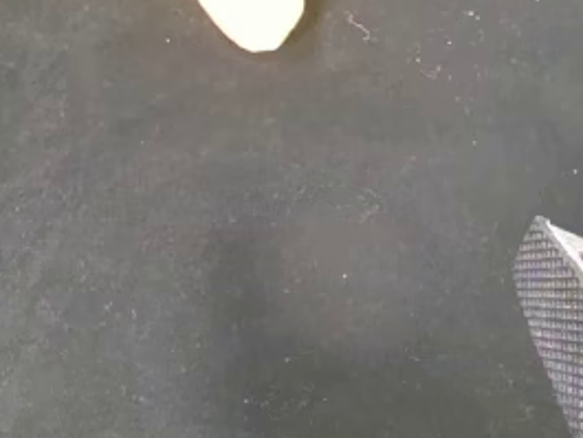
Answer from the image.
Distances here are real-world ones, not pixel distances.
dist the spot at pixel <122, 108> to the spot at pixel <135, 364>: 8.4 centimetres
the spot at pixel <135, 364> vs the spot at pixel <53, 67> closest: The spot at pixel <135, 364>
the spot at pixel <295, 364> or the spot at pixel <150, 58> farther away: The spot at pixel <150, 58>
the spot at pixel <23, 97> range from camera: 22.6 centimetres
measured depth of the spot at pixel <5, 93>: 22.6 centimetres
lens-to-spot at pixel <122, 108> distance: 22.8 centimetres
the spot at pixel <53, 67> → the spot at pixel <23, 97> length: 1.5 centimetres
